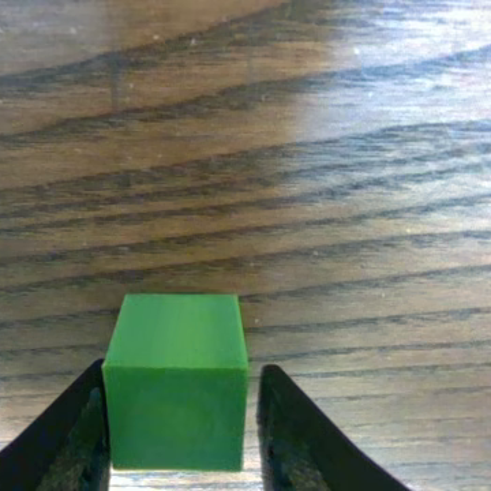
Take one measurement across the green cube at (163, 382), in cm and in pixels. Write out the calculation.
Actual span ~ 2.4 cm
Edge pixels: (105, 382), (247, 382)
Span in pixels = 247 - 105 = 142 px
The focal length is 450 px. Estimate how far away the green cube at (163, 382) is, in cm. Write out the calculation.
Distance from the camera = focal length * actual span / span in pixels = 450 * 2.4 / 142 = 7.6 cm
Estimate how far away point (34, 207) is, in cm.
9.5
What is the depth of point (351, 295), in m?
0.101
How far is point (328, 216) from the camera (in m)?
0.094
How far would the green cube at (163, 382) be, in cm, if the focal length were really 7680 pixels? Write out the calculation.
Distance from the camera = focal length * actual span / span in pixels = 7680 * 2.4 / 142 = 129.8 cm
